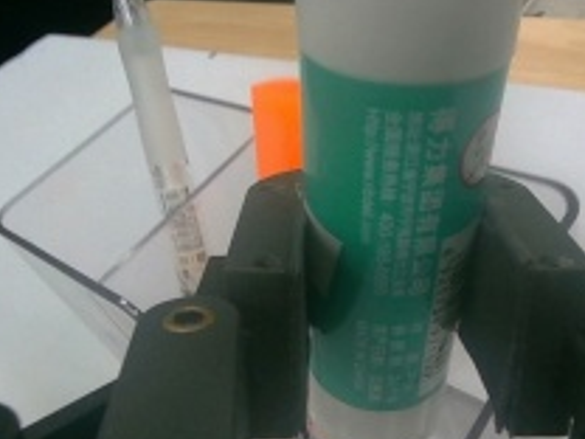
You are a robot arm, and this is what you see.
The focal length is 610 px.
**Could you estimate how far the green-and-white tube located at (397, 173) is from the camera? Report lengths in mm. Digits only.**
80

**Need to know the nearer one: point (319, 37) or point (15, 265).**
point (319, 37)

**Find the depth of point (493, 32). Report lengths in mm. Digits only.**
73

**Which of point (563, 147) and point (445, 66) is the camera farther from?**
point (563, 147)

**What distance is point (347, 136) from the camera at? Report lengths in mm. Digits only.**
80

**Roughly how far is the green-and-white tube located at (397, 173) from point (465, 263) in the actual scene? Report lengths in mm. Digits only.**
21

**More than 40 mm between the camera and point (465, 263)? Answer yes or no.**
Yes.

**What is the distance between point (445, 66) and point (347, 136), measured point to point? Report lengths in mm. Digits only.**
15

